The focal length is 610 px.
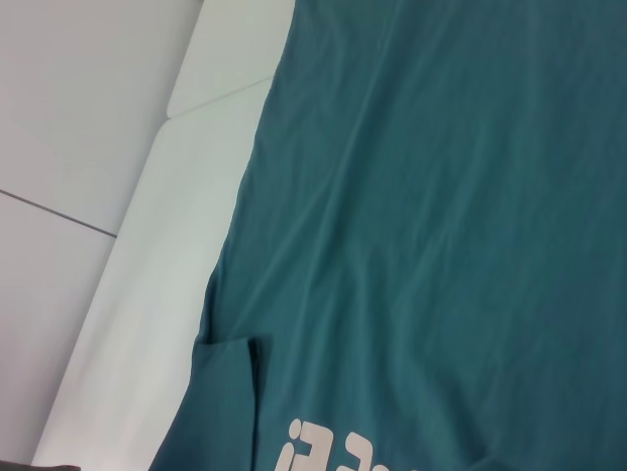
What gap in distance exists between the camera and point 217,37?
84.0 centimetres

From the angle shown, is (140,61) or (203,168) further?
(140,61)

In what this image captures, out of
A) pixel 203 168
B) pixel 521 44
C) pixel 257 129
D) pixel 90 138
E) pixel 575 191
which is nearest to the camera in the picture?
pixel 575 191

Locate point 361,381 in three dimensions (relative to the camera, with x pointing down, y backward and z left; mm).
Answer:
(90, -376, -30)

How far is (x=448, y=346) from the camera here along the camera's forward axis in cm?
34.1

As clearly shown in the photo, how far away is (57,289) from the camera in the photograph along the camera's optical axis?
827mm

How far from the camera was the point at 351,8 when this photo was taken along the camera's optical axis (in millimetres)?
567

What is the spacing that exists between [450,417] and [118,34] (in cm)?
77.0

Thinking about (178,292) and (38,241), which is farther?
(38,241)

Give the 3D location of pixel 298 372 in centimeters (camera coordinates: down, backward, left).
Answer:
(9.6, -42.8, 1.1)

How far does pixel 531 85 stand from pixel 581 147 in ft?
0.201

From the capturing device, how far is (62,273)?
831mm

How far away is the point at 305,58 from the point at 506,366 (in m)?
0.394

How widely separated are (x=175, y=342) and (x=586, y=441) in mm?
429

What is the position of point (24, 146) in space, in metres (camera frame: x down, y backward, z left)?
(-0.117, -0.808, 0.377)

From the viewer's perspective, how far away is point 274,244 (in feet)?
1.718

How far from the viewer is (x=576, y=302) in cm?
29.2

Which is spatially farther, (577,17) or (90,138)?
(90,138)

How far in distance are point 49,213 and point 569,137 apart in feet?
2.281

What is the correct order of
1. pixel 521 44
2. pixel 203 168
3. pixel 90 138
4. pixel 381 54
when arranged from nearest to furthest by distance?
pixel 521 44 < pixel 381 54 < pixel 203 168 < pixel 90 138

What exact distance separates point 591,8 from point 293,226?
26.6cm

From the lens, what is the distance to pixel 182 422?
505 mm

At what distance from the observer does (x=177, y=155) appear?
0.799 m
